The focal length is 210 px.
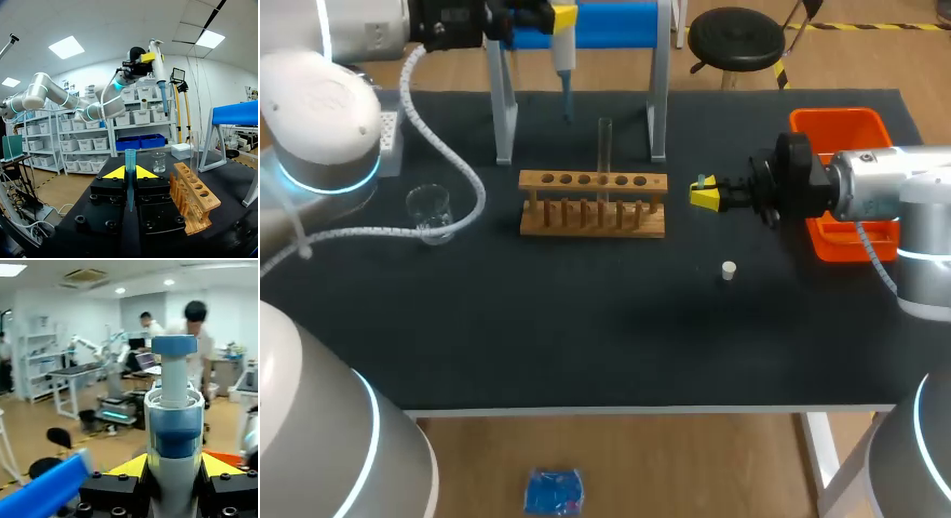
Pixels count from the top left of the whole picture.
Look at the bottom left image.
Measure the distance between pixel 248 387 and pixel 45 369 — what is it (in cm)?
422.5

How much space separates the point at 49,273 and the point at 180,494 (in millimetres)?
4326

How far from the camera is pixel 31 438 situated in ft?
8.66

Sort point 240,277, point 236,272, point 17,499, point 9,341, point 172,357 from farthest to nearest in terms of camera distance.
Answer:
point 9,341 → point 240,277 → point 236,272 → point 17,499 → point 172,357

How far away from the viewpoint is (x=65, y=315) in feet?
16.24

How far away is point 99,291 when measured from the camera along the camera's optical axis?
16.255 ft

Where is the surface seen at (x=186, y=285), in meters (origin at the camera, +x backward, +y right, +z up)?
(-4.593, 1.366, 2.621)

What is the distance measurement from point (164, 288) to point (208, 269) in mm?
1831

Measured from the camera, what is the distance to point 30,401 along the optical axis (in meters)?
4.28

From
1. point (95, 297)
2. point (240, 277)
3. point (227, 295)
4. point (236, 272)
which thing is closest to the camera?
point (236, 272)

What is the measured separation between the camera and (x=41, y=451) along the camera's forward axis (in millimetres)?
2335

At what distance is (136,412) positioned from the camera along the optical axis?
2.89 metres

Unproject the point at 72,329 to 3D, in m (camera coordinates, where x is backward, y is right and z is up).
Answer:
(-5.190, -1.556, 1.538)

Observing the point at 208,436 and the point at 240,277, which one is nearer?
the point at 208,436

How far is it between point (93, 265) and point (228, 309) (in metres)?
3.41

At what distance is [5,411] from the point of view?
373.8 cm

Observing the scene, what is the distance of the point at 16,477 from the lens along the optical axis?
5.727 ft

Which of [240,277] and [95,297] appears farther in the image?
[95,297]

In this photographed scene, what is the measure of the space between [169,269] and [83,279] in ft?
6.23

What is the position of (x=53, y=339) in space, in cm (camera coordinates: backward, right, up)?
(-474.6, -191.8, 117.9)

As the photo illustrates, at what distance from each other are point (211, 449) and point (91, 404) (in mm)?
2529

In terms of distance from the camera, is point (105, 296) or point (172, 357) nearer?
point (172, 357)

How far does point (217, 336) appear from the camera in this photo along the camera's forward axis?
4.80 meters
